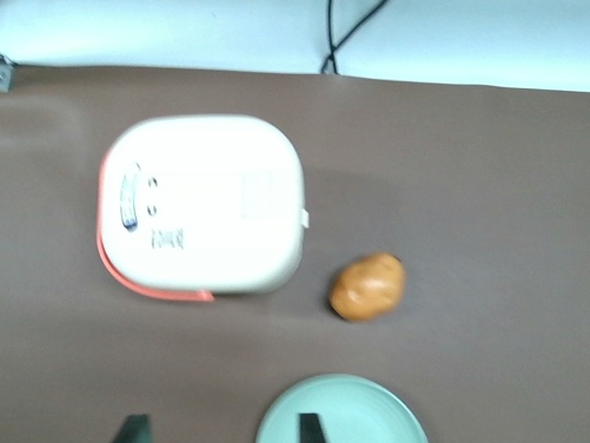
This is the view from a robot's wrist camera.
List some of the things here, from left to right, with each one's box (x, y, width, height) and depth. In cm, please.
- white plastic box: [98, 115, 211, 185]; 40.1 cm
- brown potato: [330, 252, 75, 70]; 51.6 cm

